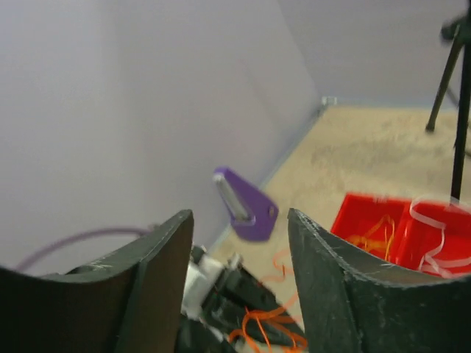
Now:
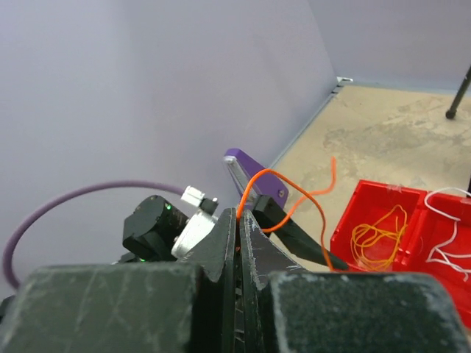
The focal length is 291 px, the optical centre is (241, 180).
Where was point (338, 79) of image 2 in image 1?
[323, 100]
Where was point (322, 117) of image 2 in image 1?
[309, 136]
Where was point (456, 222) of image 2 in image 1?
[443, 230]
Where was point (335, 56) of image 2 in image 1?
[319, 79]
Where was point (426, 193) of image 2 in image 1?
[411, 200]
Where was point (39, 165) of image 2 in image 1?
[27, 188]
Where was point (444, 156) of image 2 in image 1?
[427, 167]
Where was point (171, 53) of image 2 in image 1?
[159, 78]
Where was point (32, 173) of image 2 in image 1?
[19, 197]
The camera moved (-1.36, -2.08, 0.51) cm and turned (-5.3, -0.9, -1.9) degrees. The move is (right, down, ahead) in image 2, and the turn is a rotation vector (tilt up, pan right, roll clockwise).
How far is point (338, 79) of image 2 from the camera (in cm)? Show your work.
Match in image 1: (323, 100)
Lens distortion: small
Corrected for the turn = (323, 100) rotated by (5.3, 0.9, 1.9) degrees = (334, 73)
Parallax in y = 73 - 79 = -6 px, too small to triangulate
Estimated depth: about 94.9 cm
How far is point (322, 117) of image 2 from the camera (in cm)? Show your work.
Match in image 1: (309, 136)
Lens distortion: small
Corrected for the turn = (309, 136) rotated by (5.3, 0.9, 1.9) degrees = (317, 110)
Parallax in y = 110 - 117 = -7 px, too small to triangulate
Estimated depth: about 86.2 cm
